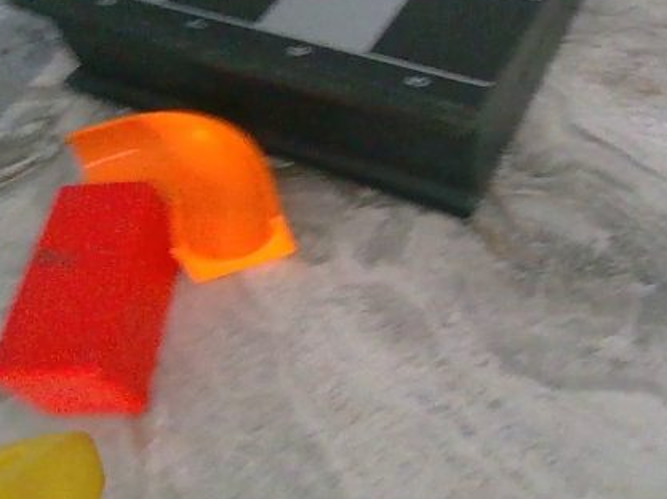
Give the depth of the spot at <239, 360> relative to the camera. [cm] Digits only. 18.4
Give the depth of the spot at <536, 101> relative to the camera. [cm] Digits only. 21.6
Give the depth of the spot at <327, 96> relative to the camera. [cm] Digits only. 18.3
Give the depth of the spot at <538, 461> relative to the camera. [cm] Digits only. 15.2
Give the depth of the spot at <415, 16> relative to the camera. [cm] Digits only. 19.1
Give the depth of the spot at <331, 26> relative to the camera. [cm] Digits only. 19.6
